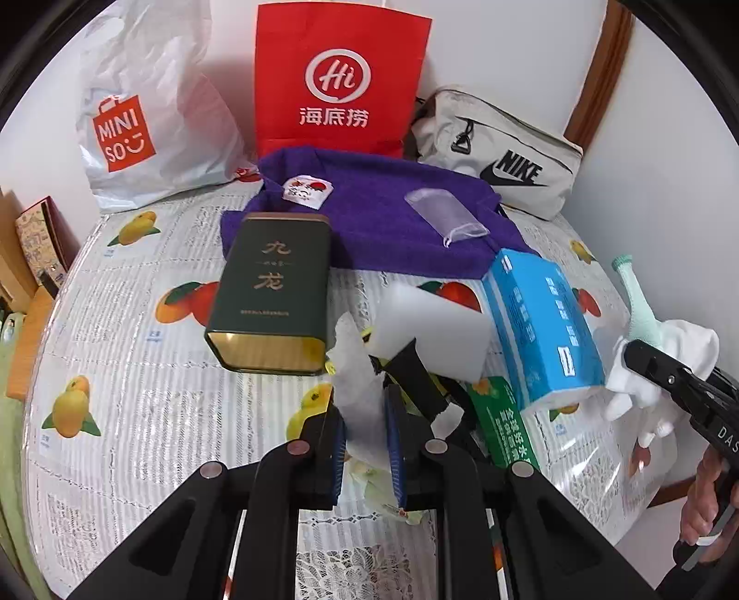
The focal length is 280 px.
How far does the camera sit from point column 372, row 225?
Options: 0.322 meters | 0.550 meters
0.322 meters
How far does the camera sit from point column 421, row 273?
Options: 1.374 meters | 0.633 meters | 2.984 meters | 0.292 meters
0.292 meters
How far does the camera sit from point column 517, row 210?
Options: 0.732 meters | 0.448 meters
0.448 meters
